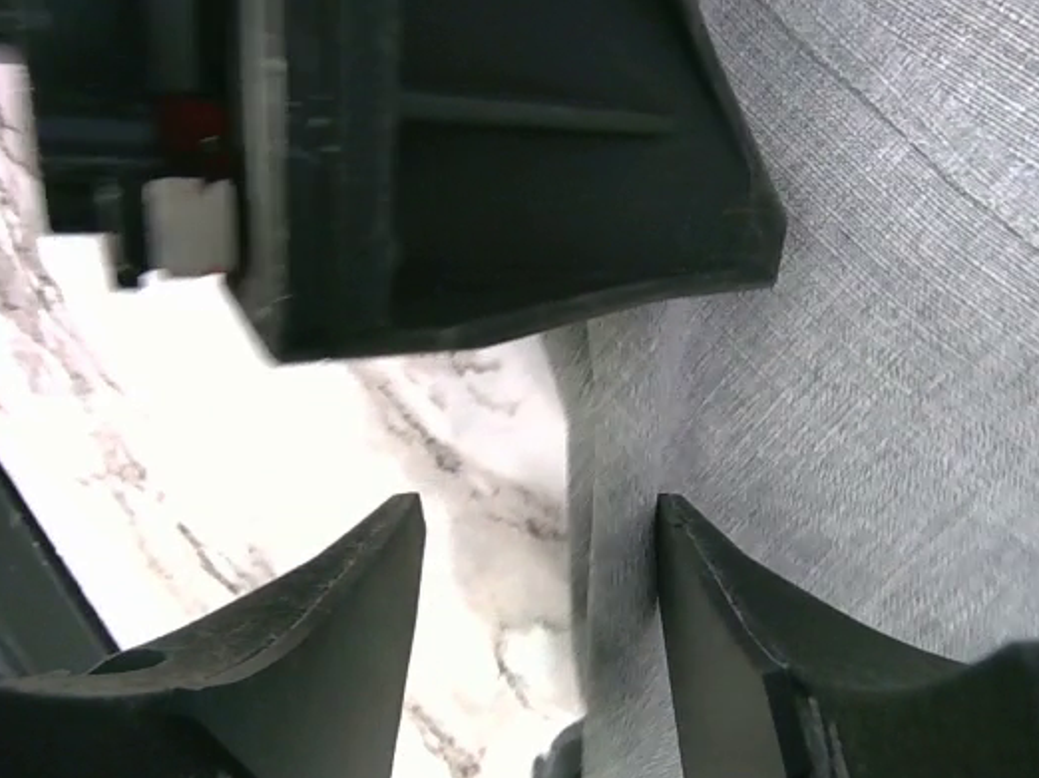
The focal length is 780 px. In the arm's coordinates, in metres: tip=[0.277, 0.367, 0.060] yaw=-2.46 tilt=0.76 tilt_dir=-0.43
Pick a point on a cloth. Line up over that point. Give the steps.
Cloth: at (942, 426)
Going straight down, the gripper lands at: (582, 480)
Gap right in the image: about 0.070 m
Gap up in the image: about 0.014 m
Image right, in the arm's axes = (cos(yaw), sin(yaw)) = (cos(-2.46), sin(-2.46)) = (-0.777, -0.630)
Image up, in the arm's axes = (-sin(yaw), cos(yaw)) = (0.630, -0.777)
Move = gap right * image right + gap up * image up = 0.070 * (-0.777, -0.630) + 0.014 * (0.630, -0.777) = (-0.046, -0.055) m
Goal = tip + move = (0.277, 0.367) + (-0.046, -0.055) = (0.231, 0.312) m
Length of the move = sqrt((-0.046)^2 + (-0.055)^2) = 0.072 m
Lined up to begin with (within 0.02 m)? 0.072 >= 0.02, so no
